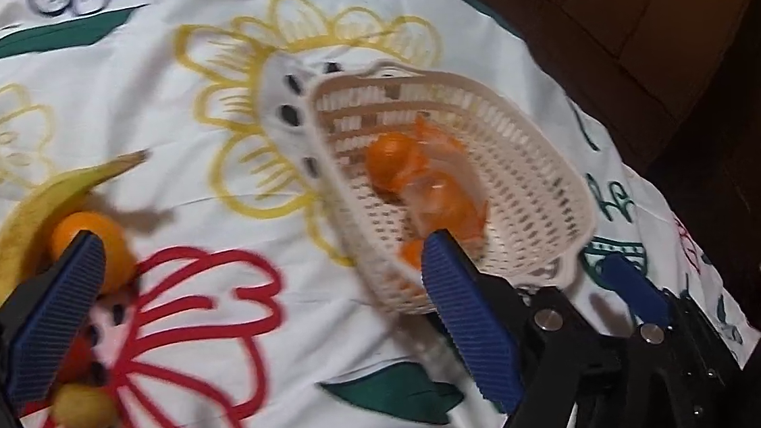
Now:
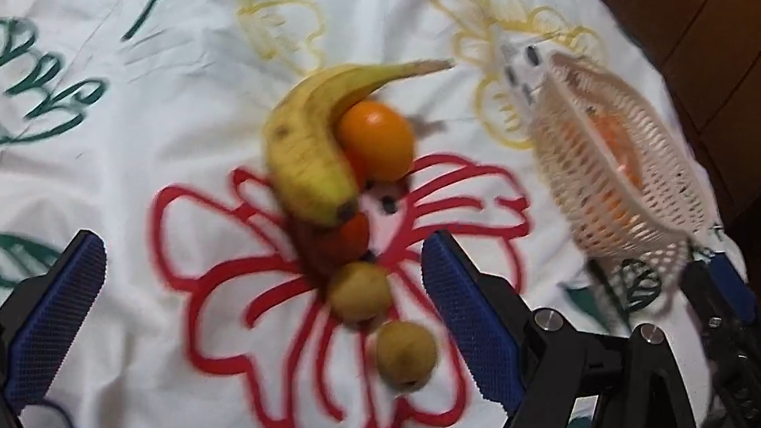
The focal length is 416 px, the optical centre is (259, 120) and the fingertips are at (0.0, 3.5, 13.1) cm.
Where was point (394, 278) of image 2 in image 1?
[125, 391]
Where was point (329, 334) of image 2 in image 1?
out of view
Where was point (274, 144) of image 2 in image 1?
out of view
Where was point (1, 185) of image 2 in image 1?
out of view
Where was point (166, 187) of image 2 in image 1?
out of view
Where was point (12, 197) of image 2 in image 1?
out of view
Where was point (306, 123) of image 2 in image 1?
out of view
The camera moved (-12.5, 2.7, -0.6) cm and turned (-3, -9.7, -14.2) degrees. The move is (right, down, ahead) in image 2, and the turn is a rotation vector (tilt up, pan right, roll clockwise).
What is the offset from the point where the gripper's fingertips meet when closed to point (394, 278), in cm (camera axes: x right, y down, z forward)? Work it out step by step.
Same point in image 1: (125, 391)
Lens distortion: too large to triangulate
Estimated depth: about 17.7 cm
Right of the camera: about 6.3 cm
Down from the camera: about 7.4 cm
From the fingertips = (right, down, depth) - fingertips = (6.3, 7.4, 17.7) - (0.0, 3.5, 13.1) = (6.3, 3.9, 4.6) cm
Would closing now pinch that exact spot? no
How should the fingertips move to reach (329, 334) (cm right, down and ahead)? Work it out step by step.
Same point in image 1: out of view, so can't triangulate
Estimated depth: about 15.5 cm
Right of the camera: about 2.9 cm
Down from the camera: about 8.9 cm
From the fingertips = (right, down, depth) - fingertips = (2.9, 8.9, 15.5) - (0.0, 3.5, 13.1) = (2.9, 5.4, 2.4) cm
Would closing now pinch that exact spot? no
